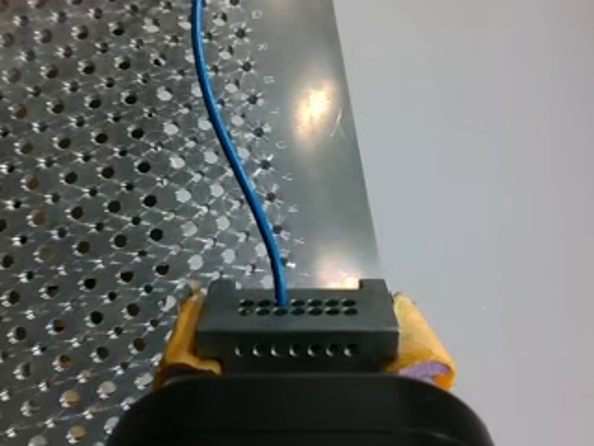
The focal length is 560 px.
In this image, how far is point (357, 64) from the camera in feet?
1.181

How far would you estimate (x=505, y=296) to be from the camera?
1.235ft

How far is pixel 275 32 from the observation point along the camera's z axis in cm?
34.5

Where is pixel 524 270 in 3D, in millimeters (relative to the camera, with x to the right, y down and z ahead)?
(154, 32, 381)

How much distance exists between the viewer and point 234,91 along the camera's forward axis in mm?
337

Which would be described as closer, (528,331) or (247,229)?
(247,229)

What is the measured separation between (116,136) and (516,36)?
0.274 m

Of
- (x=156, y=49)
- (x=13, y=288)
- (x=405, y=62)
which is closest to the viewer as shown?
(x=13, y=288)

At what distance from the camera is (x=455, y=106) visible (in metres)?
0.375

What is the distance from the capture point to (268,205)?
336 millimetres

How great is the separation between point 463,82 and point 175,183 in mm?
201

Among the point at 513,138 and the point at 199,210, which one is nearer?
the point at 199,210

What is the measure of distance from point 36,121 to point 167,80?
7.6 centimetres

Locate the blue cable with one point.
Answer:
(231, 158)

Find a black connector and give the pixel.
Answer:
(297, 327)

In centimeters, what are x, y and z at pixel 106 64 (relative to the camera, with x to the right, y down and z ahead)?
(-10.8, -9.0, 32.1)

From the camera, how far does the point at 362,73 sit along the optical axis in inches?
14.19

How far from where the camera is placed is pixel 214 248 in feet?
1.072

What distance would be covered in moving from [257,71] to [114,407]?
8.33 inches
